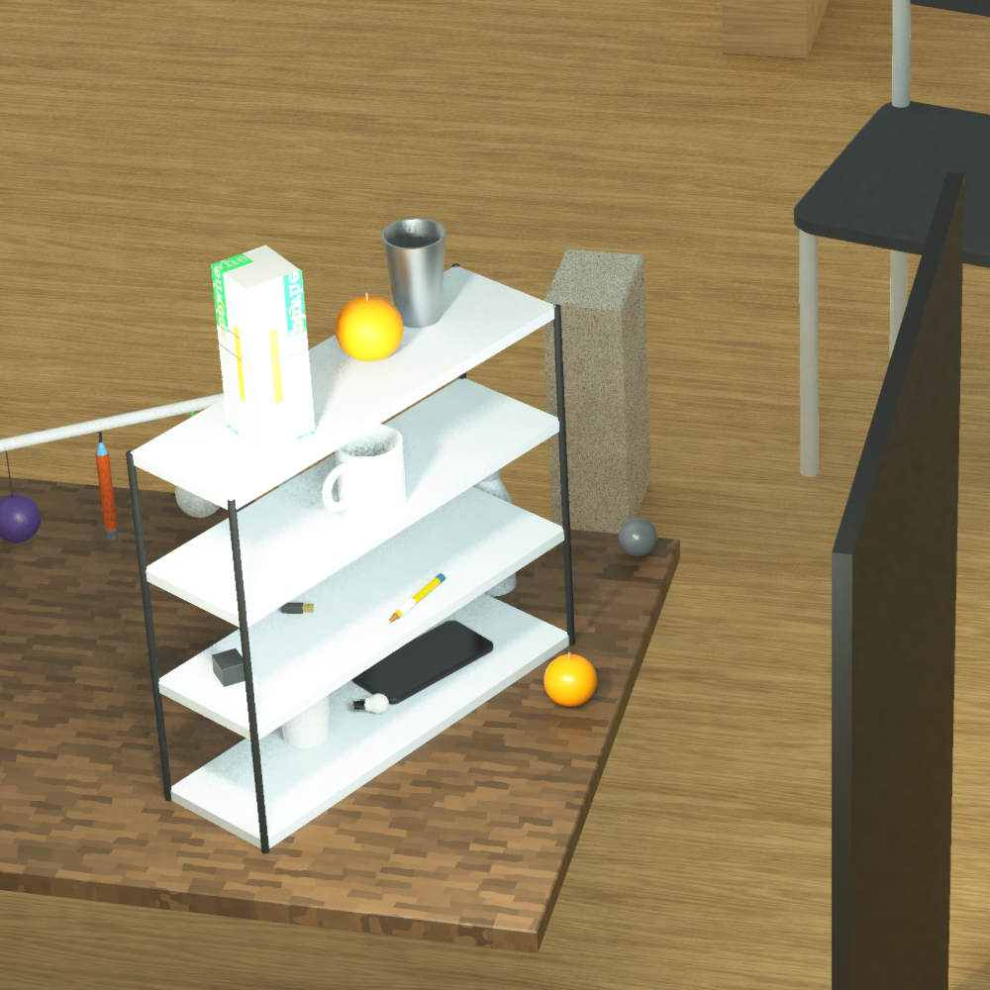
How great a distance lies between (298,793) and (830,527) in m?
1.848

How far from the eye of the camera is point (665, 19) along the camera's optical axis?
7.495 meters

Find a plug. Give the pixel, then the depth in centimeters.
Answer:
(297,607), 432.9 centimeters

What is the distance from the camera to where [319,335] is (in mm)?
6540

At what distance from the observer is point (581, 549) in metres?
4.706

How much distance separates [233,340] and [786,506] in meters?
2.131

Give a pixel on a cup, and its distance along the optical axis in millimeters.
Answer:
(416, 268), 4225 millimeters

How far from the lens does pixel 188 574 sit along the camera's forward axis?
13.609 ft

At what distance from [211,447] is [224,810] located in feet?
1.438

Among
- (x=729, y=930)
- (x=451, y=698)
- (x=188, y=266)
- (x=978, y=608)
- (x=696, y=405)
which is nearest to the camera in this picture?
(x=451, y=698)

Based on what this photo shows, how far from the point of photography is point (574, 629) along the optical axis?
14.980 ft

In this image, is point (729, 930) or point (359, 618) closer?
point (359, 618)

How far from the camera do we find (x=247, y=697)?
4.124 metres

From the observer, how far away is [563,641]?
178.27 inches

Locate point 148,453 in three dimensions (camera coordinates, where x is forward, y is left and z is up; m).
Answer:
(4.080, 0.360, 0.043)

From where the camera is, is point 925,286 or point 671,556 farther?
point 671,556

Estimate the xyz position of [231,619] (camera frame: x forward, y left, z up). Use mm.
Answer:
(4088, 275, -129)

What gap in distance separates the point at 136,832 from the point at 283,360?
587 mm

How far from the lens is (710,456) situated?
616.2 cm
